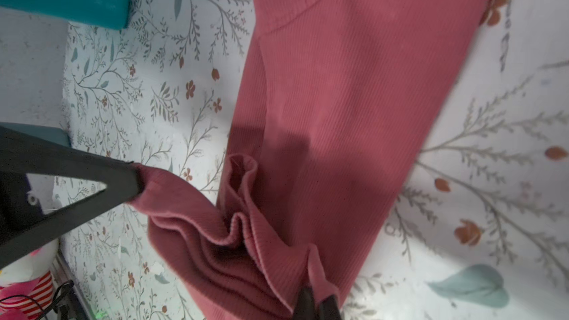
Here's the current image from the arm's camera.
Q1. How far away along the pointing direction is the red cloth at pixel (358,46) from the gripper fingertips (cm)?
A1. approx. 6.8 cm

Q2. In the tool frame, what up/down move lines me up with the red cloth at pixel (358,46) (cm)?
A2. 9.0 cm up

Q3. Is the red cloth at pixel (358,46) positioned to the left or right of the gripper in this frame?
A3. right

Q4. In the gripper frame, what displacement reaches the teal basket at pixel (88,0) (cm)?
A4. 24.6 cm to the left, 13.5 cm up and 23.8 cm forward

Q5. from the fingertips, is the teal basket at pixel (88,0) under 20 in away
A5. yes

